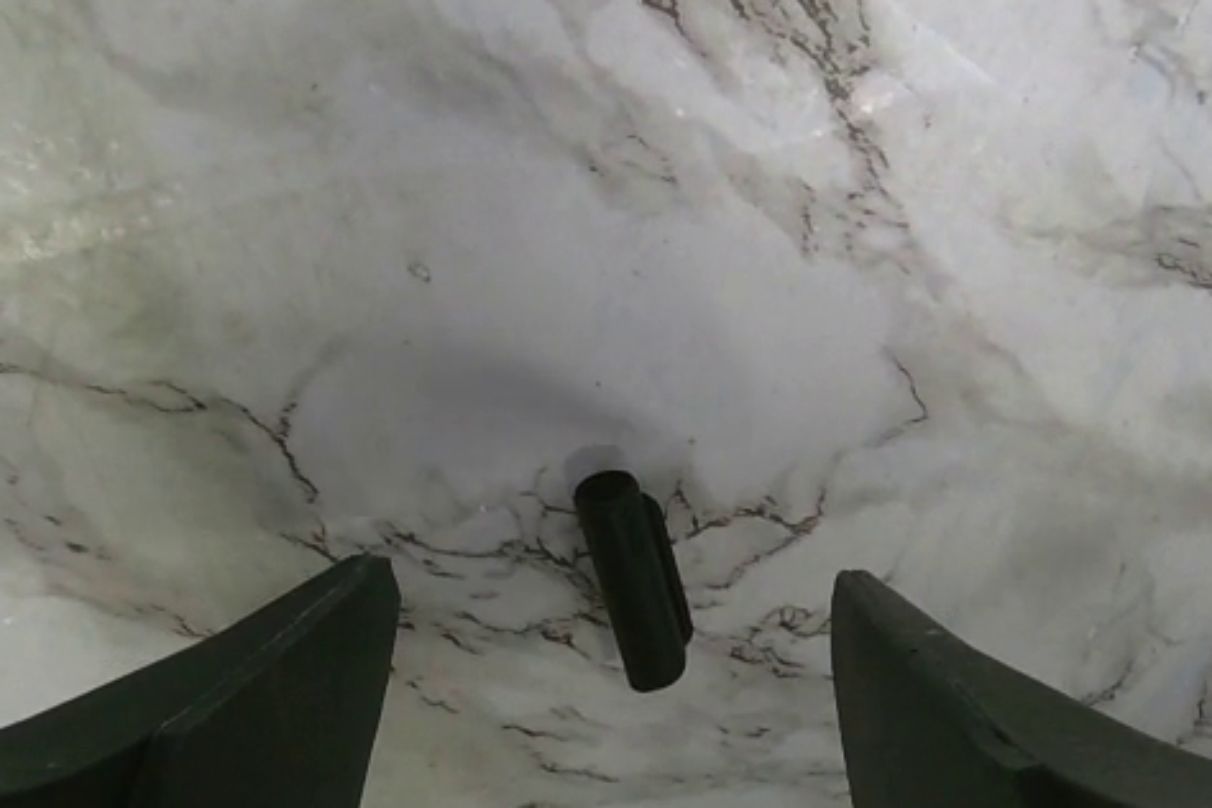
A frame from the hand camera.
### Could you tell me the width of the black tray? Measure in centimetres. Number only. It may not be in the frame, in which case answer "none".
none

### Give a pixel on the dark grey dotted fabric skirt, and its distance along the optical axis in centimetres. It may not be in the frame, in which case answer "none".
none

